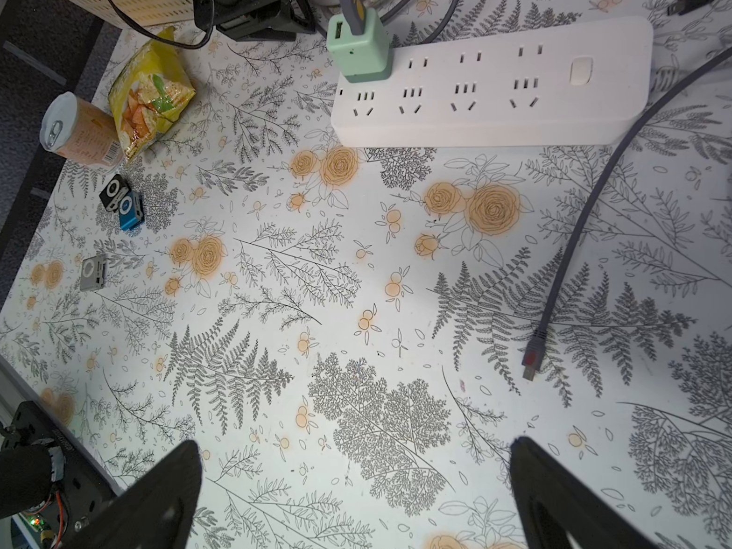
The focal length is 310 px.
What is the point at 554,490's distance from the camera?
0.250 feet

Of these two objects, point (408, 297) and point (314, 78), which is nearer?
point (408, 297)

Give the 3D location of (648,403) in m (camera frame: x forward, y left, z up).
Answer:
(0.203, -0.176, -0.075)

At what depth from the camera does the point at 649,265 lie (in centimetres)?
21.6

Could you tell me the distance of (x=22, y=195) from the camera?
1.564 ft

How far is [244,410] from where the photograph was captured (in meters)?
0.291

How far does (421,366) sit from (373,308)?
59 millimetres

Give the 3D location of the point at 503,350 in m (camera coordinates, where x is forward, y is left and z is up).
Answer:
(0.234, -0.100, -0.052)

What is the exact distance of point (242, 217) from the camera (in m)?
0.336

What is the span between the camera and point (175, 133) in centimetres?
39.6

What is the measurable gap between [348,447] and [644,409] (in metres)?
0.202

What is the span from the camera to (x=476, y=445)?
0.746ft

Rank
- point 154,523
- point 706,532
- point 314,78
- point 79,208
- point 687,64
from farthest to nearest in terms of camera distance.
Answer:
point 79,208
point 314,78
point 687,64
point 706,532
point 154,523

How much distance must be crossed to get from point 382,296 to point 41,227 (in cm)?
55.1

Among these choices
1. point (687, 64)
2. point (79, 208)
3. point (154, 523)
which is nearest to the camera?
point (154, 523)

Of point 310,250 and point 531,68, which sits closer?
point 531,68

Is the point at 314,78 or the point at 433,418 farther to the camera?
the point at 314,78

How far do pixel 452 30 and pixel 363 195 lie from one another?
16.5 cm

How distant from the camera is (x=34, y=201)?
49.1 cm

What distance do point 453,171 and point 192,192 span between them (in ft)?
0.978

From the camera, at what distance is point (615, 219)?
22.7cm

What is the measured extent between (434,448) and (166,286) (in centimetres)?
32.3

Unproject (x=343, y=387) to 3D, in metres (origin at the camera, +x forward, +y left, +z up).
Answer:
(0.266, 0.019, -0.090)
